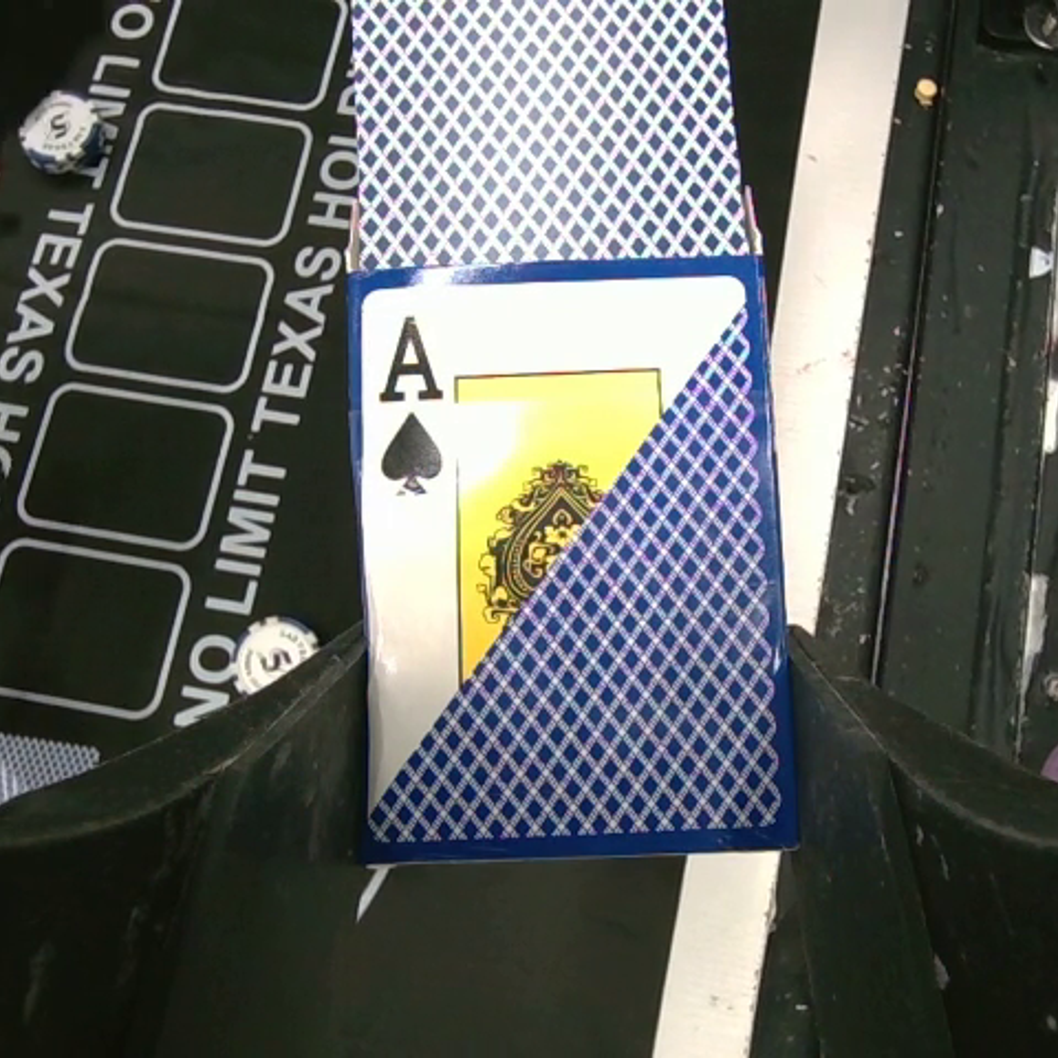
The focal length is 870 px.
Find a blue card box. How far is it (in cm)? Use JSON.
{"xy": [576, 552], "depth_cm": 12.7}
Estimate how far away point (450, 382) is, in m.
0.132
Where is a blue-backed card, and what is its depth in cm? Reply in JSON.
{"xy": [547, 135], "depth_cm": 14.3}
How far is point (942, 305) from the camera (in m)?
0.420
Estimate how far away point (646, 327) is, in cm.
13.3
